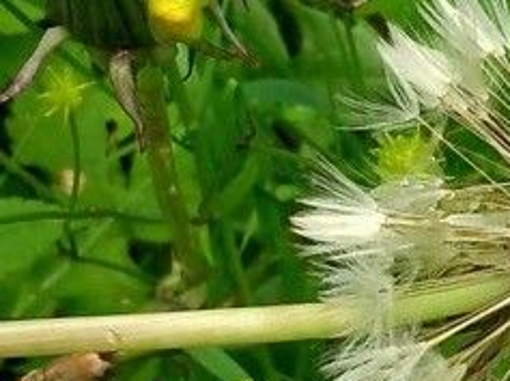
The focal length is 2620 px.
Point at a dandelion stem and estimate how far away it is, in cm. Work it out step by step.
Position in the image: (166, 173)
Edges: (143, 67), (194, 285)
Span in pixels = sqrt((194 - 143)**2 + (285 - 67)**2) = 224 px
Actual span ~ 2.1 cm
Distance = focal length * actual span / span in pixels = 2620 * 2.1 / 224 = 24.6 cm
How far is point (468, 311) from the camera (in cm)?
22.4
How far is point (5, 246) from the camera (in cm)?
26.0
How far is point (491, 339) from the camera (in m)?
0.224
